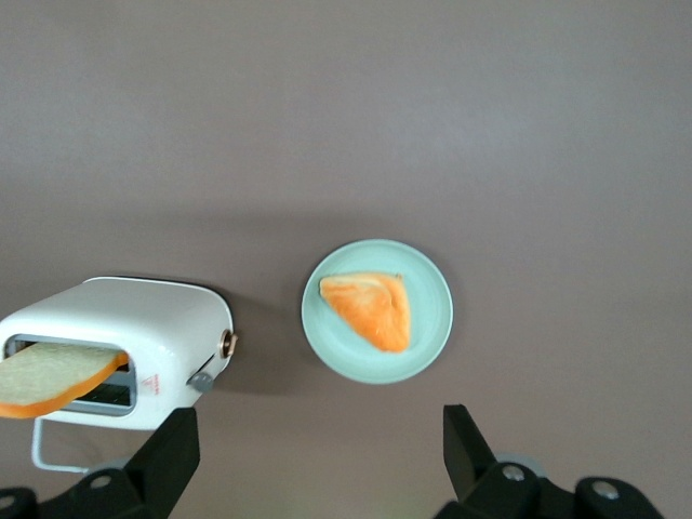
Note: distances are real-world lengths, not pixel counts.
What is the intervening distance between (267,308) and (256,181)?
0.18m

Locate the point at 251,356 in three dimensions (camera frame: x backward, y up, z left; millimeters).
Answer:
(-606, -140, 145)

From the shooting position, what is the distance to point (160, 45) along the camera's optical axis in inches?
20.66

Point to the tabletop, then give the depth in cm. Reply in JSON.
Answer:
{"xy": [433, 120], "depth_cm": 51.9}

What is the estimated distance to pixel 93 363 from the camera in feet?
1.43

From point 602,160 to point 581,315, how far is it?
0.665 feet

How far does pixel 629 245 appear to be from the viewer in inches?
20.98

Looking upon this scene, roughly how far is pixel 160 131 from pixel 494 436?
24.89 inches

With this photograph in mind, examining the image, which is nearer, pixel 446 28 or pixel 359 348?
pixel 446 28

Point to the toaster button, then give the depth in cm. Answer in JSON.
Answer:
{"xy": [202, 378], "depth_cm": 45.4}

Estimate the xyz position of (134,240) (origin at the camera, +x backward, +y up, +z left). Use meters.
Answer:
(-0.583, 0.028, 0.304)

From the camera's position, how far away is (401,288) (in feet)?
1.79

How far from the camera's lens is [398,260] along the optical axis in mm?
554

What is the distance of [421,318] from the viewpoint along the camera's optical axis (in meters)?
0.56

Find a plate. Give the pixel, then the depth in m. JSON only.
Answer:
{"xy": [427, 336], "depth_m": 0.565}

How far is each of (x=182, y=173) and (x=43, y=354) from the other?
26.7cm

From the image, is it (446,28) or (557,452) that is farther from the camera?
(557,452)

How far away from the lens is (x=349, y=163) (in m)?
0.54

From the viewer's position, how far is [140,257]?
23.14 inches

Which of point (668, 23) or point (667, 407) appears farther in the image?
point (667, 407)
